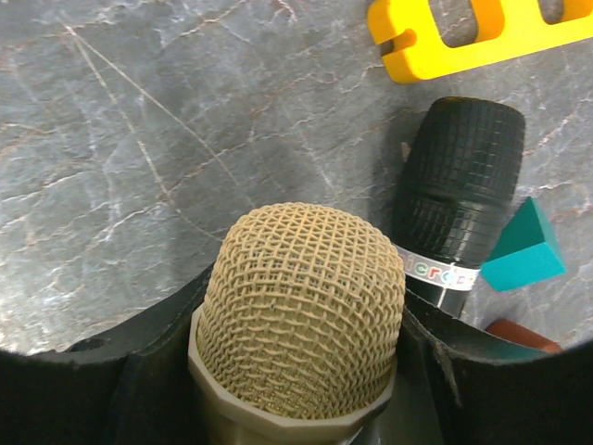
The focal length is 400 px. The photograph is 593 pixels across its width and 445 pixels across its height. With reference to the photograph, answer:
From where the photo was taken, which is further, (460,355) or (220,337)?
(220,337)

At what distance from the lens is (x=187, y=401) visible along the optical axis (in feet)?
0.307

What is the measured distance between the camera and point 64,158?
134 millimetres

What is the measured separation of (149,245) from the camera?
148 millimetres

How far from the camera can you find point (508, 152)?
0.146 m

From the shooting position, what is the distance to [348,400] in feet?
0.287

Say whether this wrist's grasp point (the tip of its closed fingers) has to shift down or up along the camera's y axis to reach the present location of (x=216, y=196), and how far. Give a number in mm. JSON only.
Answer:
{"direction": "up", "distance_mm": 27}

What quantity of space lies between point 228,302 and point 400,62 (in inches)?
4.74

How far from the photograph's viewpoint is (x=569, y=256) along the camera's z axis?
0.230 metres

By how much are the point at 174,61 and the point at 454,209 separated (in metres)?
0.114

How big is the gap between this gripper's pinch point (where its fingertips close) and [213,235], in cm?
3.4

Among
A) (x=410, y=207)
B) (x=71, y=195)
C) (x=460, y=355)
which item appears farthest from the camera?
(x=410, y=207)

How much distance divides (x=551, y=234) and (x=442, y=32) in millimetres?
116

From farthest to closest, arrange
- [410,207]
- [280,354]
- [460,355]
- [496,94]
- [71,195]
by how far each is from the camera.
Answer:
[496,94]
[410,207]
[71,195]
[280,354]
[460,355]

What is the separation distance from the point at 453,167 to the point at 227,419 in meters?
0.114

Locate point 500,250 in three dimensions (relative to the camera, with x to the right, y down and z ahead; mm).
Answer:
(103, 14, 201)

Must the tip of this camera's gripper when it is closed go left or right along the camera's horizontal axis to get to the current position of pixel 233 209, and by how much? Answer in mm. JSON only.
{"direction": "left", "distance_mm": 24}

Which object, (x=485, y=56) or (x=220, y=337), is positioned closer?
(x=220, y=337)

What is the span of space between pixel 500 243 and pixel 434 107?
0.088m

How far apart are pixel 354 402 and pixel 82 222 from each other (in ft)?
0.356

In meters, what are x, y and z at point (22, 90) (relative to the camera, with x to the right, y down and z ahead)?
(-0.087, -0.042, 0.126)

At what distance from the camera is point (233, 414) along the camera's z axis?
0.282 ft

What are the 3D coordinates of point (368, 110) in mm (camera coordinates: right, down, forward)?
(30, -47, 169)

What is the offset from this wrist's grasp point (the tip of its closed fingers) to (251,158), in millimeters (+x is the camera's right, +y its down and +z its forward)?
(-17, -42, 6)

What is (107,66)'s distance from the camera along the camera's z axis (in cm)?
13.3

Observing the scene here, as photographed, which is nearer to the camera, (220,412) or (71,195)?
(220,412)

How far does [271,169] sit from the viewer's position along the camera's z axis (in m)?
0.159
